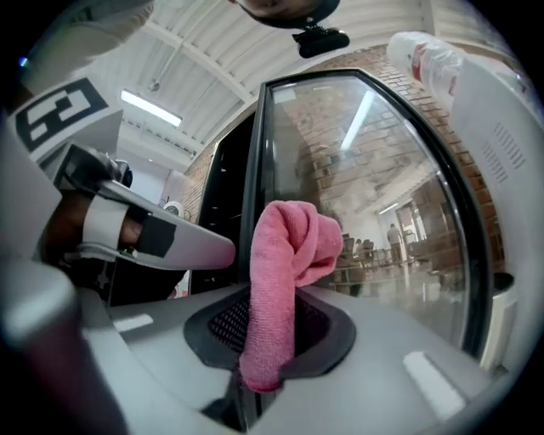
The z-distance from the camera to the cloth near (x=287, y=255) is 3.5 in.
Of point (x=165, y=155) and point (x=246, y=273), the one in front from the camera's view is point (x=246, y=273).
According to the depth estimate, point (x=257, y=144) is 8.1 in from the camera.
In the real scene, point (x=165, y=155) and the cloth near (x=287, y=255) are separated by 139.2 in, point to point.
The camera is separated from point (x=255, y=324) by 2.6 in.
